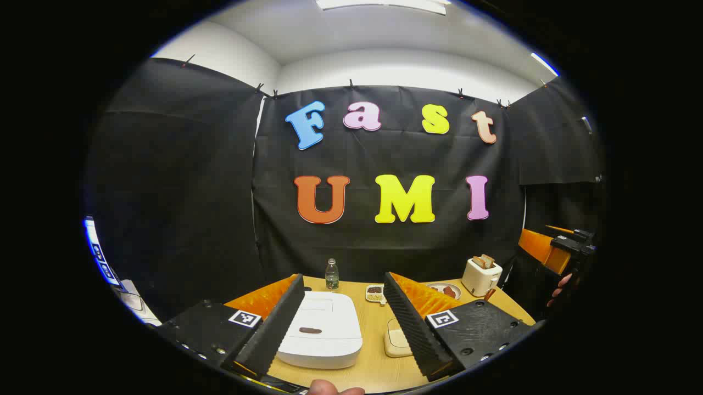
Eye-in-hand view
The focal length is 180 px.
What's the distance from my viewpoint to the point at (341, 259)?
34.7 in
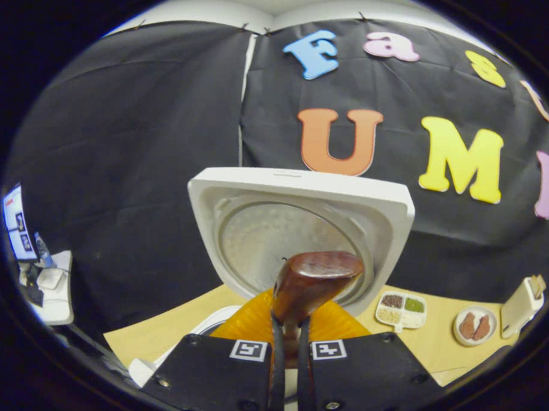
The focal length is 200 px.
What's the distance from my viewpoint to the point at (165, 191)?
30.2 in
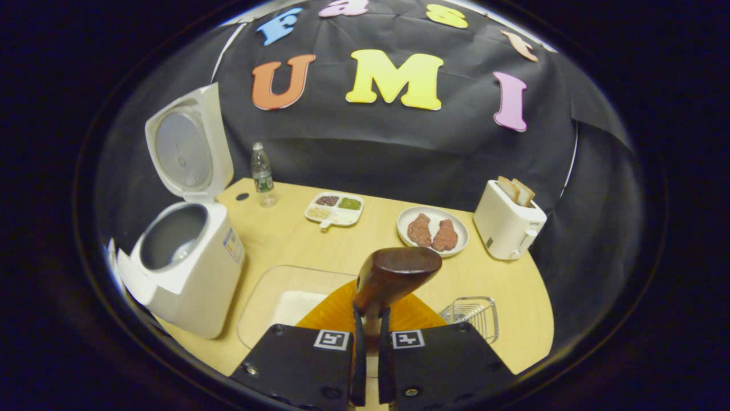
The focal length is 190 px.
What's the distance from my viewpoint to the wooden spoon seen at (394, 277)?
2.6 in
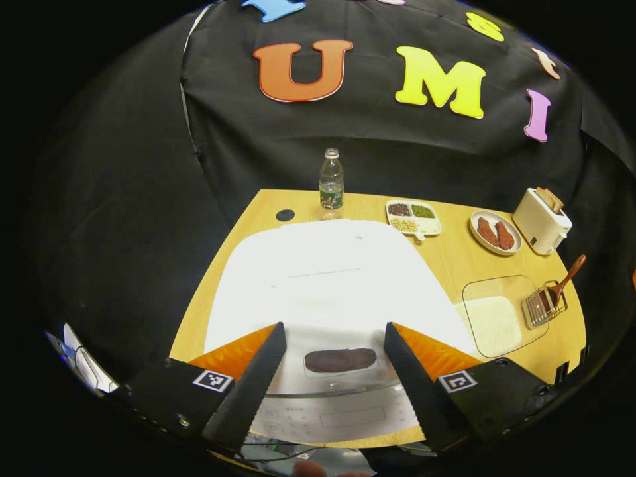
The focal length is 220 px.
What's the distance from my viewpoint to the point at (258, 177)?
27.9 in
